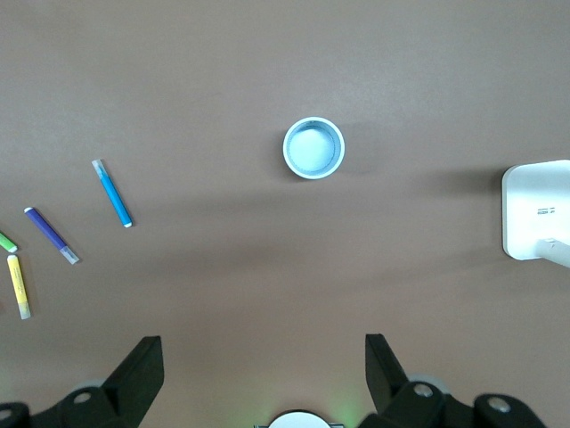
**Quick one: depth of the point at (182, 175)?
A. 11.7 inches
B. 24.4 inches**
B

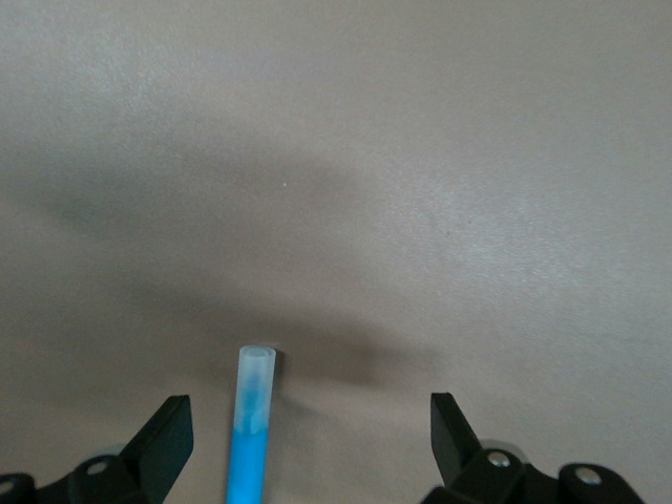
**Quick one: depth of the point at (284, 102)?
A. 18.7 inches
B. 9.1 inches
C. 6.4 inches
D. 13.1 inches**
C

